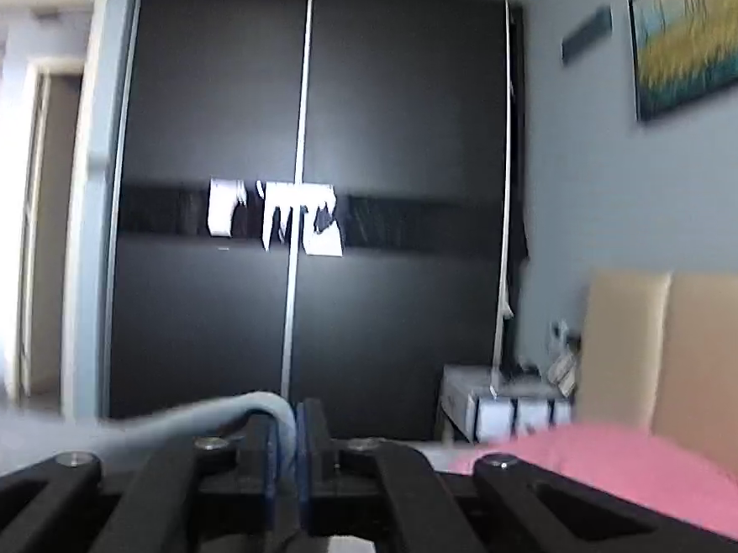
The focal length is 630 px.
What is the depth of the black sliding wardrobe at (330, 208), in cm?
273.5
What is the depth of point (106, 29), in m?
2.575
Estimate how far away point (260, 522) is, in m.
0.089
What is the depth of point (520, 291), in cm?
263.6
